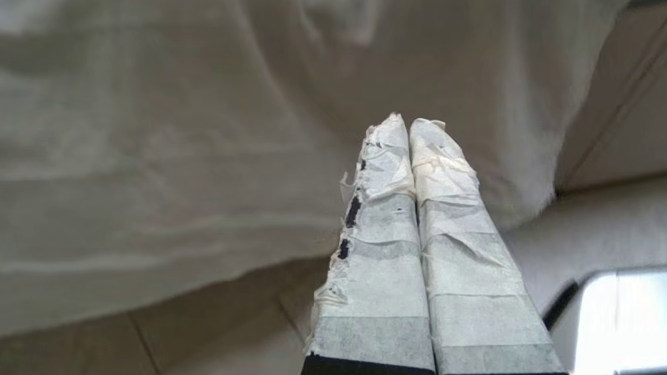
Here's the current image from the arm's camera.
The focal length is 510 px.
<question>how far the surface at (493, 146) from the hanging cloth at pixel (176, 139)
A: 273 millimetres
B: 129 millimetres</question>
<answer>A</answer>
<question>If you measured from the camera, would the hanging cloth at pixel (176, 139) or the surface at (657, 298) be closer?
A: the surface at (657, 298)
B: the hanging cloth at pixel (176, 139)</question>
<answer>B</answer>
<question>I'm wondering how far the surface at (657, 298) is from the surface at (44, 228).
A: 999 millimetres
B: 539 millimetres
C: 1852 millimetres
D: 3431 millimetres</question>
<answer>B</answer>
